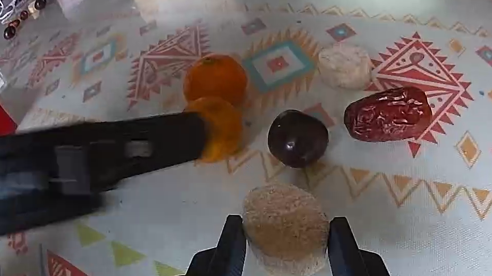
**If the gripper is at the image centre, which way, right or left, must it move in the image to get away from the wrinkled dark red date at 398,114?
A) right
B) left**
B) left

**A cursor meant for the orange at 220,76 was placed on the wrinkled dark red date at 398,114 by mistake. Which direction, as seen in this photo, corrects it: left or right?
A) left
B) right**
A) left

